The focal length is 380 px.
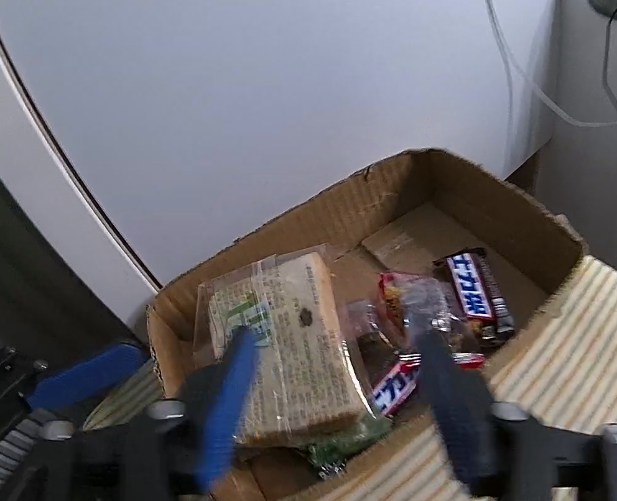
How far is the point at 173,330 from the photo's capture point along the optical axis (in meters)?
0.275

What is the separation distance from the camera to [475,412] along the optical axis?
0.243 ft

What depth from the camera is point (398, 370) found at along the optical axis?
0.710 feet

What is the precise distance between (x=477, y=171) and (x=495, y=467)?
242 millimetres

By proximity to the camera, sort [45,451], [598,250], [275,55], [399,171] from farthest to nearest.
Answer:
1. [598,250]
2. [399,171]
3. [275,55]
4. [45,451]

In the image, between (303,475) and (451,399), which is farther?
(303,475)

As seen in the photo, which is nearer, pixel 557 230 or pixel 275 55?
pixel 557 230

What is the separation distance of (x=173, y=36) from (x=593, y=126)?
1.915ft

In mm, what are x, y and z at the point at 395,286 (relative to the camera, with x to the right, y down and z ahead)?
(54, 23, 235)

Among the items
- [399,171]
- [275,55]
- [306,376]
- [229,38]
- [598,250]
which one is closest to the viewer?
[306,376]

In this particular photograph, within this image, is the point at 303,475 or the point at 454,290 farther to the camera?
the point at 454,290

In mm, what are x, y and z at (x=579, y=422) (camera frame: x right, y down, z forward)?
(165, 109, 175)

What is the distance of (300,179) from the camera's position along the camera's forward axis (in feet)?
1.033

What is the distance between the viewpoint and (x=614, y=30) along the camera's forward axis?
0.326 meters

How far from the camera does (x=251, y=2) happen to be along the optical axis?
0.213 m

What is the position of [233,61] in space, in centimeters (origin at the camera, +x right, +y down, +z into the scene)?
(-5.2, -12.5, 23.0)

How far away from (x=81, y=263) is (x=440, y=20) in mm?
367

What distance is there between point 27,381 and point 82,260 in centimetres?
12.1

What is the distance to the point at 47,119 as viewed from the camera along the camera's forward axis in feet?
0.593

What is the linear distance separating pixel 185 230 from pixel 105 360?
14.6 cm

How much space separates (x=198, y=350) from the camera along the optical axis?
0.288 meters

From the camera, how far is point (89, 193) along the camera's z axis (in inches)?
8.78

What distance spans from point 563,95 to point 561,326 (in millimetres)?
451
